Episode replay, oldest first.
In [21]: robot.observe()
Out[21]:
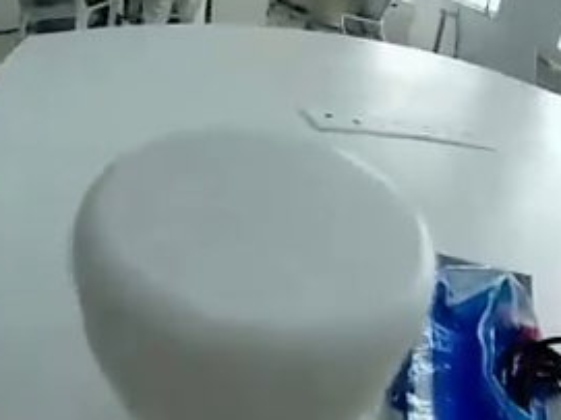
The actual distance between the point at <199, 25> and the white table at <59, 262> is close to 80.3 centimetres.
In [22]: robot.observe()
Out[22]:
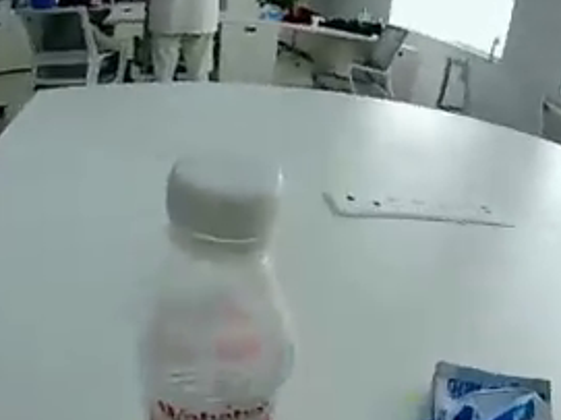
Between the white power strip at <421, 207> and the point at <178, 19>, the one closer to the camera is the white power strip at <421, 207>.
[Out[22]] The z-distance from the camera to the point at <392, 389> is 28.1 centimetres.
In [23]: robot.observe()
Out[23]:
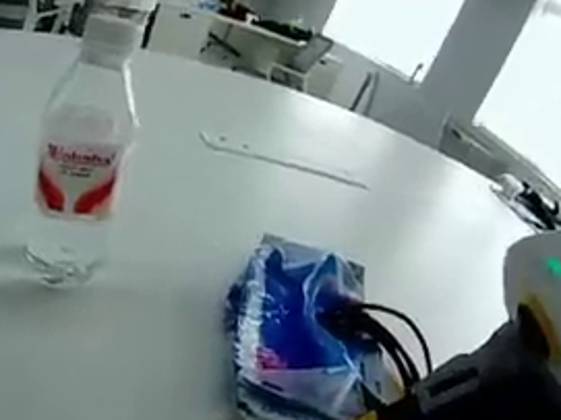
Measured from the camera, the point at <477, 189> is 134.6 centimetres away.
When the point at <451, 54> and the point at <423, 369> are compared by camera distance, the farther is the point at <451, 54>.
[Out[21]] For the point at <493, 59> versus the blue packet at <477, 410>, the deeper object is the point at <493, 59>.
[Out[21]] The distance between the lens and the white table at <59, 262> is 26.6 centimetres.
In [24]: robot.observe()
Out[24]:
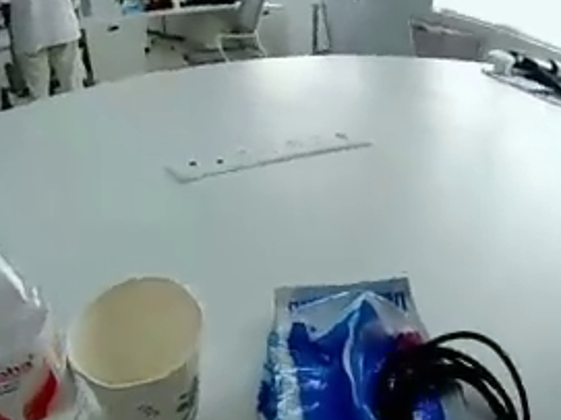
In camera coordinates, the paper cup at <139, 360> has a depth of 22.0 centimetres.
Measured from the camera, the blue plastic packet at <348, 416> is 21.3 centimetres away.
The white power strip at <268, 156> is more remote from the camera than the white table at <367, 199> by 8.2 centimetres.
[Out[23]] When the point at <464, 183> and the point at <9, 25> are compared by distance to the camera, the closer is the point at <464, 183>.
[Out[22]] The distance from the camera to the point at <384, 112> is 97.1 centimetres.
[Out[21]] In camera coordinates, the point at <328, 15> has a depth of 346.4 centimetres.
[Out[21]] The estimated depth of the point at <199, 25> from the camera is 92.6 centimetres.
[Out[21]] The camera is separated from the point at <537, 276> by 35.2 centimetres.
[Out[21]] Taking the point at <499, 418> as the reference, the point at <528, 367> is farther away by 4.9 centimetres.
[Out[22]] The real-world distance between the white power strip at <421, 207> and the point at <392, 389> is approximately 31.6 centimetres.
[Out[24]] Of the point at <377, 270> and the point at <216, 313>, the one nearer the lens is the point at <216, 313>.
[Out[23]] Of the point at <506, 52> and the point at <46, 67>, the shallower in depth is the point at <46, 67>.
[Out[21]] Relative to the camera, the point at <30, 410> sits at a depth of 17.6 centimetres.
